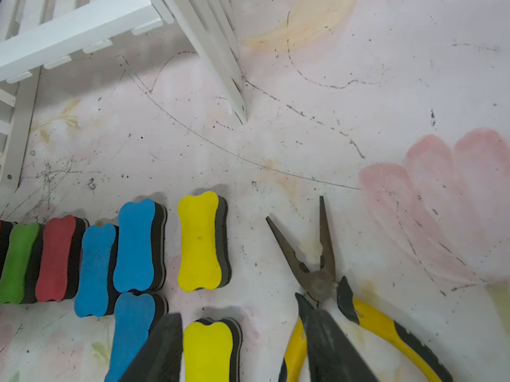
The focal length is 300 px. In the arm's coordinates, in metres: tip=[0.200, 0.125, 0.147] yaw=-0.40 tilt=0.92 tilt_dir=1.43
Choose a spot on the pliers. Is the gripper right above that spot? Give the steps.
Pliers: at (318, 283)
Going straight down, the gripper lands at: (303, 313)
Error right in the image: about 0.013 m
Error up in the image: about 0.018 m
Image right, in the arm's axes = (cos(yaw), sin(yaw)) = (cos(-0.40), sin(-0.40)) = (0.921, -0.389)
Image up, in the arm's axes = (-sin(yaw), cos(yaw)) = (0.389, 0.921)
Move = error right * image right + error up * image up = 0.013 * (0.921, -0.389) + 0.018 * (0.389, 0.921) = (0.019, 0.012) m
Goal = tip + move = (0.200, 0.125) + (0.019, 0.012) = (0.219, 0.137) m
Length of the move = sqrt(0.019^2 + 0.012^2) = 0.022 m
Lined up (within 0.02 m)? 0.022 >= 0.02, so no
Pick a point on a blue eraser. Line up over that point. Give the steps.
Blue eraser: at (97, 294)
Going straight down, the gripper lands at: (303, 313)
Error right in the image: about -0.167 m
Error up in the image: about 0.011 m
Image right, in the arm's axes = (cos(yaw), sin(yaw)) = (cos(-0.40), sin(-0.40)) = (0.921, -0.389)
Image up, in the arm's axes = (-sin(yaw), cos(yaw)) = (0.389, 0.921)
Move = error right * image right + error up * image up = -0.167 * (0.921, -0.389) + 0.011 * (0.389, 0.921) = (-0.150, 0.075) m
Goal = tip + move = (0.200, 0.125) + (-0.150, 0.075) = (0.050, 0.200) m
Length of the move = sqrt((-0.150)^2 + 0.075^2) = 0.168 m
Lined up before the move (within 0.02 m)? 0.168 >= 0.02, so no
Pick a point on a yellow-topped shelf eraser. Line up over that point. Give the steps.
Yellow-topped shelf eraser: at (206, 268)
Going straight down, the gripper lands at: (303, 313)
Error right in the image: about -0.067 m
Error up in the image: about 0.028 m
Image right, in the arm's axes = (cos(yaw), sin(yaw)) = (cos(-0.40), sin(-0.40)) = (0.921, -0.389)
Image up, in the arm's axes = (-sin(yaw), cos(yaw)) = (0.389, 0.921)
Move = error right * image right + error up * image up = -0.067 * (0.921, -0.389) + 0.028 * (0.389, 0.921) = (-0.051, 0.052) m
Goal = tip + move = (0.200, 0.125) + (-0.051, 0.052) = (0.149, 0.177) m
Length of the move = sqrt((-0.051)^2 + 0.052^2) = 0.073 m
Lined up before the move (within 0.02 m)? 0.073 >= 0.02, so no
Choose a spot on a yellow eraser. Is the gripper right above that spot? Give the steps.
Yellow eraser: at (212, 338)
Going straight down, the gripper lands at: (303, 313)
Error right in the image: about -0.062 m
Error up in the image: about -0.015 m
Image right, in the arm's axes = (cos(yaw), sin(yaw)) = (cos(-0.40), sin(-0.40)) = (0.921, -0.389)
Image up, in the arm's axes = (-sin(yaw), cos(yaw)) = (0.389, 0.921)
Move = error right * image right + error up * image up = -0.062 * (0.921, -0.389) + (-0.015) * (0.389, 0.921) = (-0.063, 0.010) m
Goal = tip + move = (0.200, 0.125) + (-0.063, 0.010) = (0.137, 0.135) m
Length of the move = sqrt((-0.063)^2 + 0.010^2) = 0.064 m
Lined up (within 0.02 m)? 0.064 >= 0.02, so no
